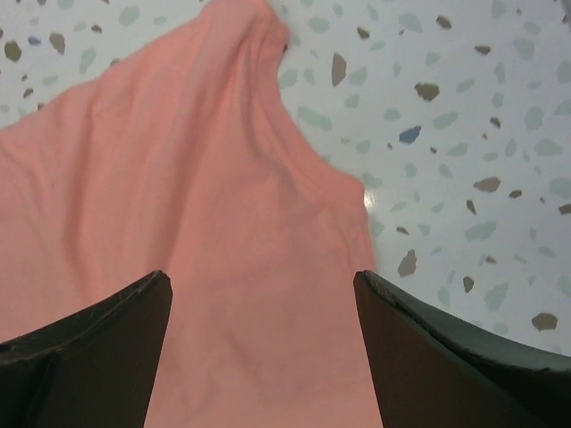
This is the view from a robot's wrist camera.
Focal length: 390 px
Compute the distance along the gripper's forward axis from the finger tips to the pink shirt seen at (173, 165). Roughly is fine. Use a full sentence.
The pink shirt lies ahead of the gripper tips, along the gripper axis, by 16 cm.
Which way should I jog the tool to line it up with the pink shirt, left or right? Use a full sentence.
Compared with the jaws, the pink shirt is off to the left.
